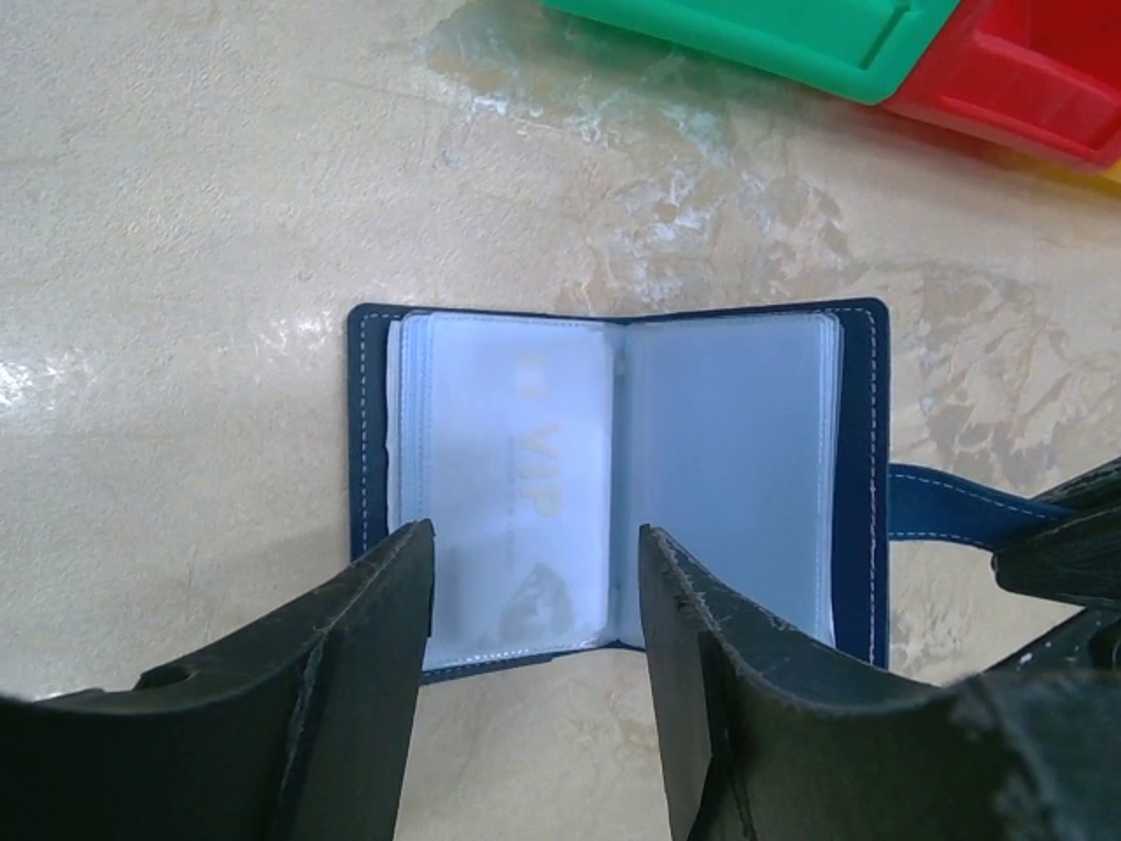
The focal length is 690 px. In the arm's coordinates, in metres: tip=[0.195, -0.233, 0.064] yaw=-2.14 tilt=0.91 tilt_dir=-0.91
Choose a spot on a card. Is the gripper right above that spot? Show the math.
Card: pixel (524, 489)
Where the gripper would land: (485, 518)
Error right in the picture ≈ 0.011 m
Error up in the picture ≈ 0.007 m
Picture right, in the arm's axes = (cos(yaw), sin(yaw)) = (cos(-2.14), sin(-2.14)) = (-0.539, -0.842)
Picture up, in the arm's axes = (-sin(yaw), cos(yaw)) = (0.842, -0.539)
Move = error right * picture right + error up * picture up = 0.011 * (-0.539, -0.842) + 0.007 * (0.842, -0.539) = (0.000, -0.013) m
Target = tip + move = (0.195, -0.233) + (0.000, -0.013) = (0.195, -0.246) m
Length of the move = sqrt(0.000^2 + (-0.013)^2) = 0.013 m
Lined up (within 0.02 m)? 0.013 < 0.02, so yes
